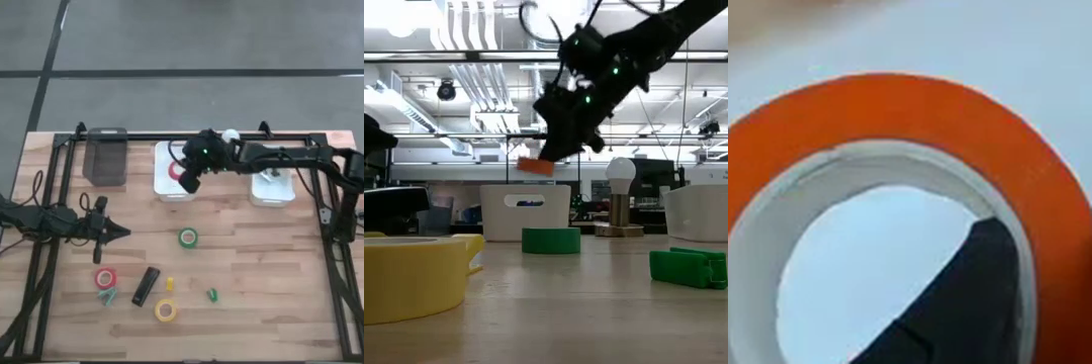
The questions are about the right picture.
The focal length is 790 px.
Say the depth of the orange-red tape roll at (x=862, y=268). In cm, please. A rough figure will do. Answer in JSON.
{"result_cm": 25}
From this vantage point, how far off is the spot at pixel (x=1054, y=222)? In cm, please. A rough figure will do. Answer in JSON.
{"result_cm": 10}
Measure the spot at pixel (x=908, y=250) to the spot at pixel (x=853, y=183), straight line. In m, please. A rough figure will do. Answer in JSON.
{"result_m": 0.14}
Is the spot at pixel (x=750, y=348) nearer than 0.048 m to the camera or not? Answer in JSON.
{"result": false}
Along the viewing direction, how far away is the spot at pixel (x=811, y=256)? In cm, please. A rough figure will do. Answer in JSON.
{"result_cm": 25}
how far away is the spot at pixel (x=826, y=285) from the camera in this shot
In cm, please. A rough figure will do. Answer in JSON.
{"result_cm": 24}
